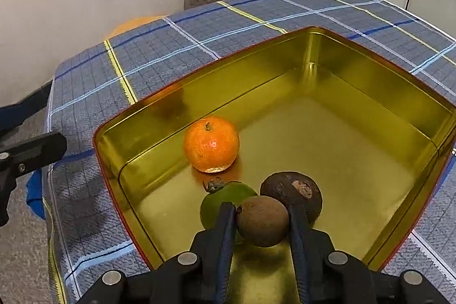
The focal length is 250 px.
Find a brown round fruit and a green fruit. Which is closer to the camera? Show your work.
Brown round fruit: pixel (263, 219), depth ≈ 10.3 cm
Green fruit: pixel (233, 192), depth ≈ 13.8 cm
Depths: 10.3 < 13.8
Answer: brown round fruit
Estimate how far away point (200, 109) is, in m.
0.212
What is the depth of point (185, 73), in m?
0.266
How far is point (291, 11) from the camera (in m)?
0.386
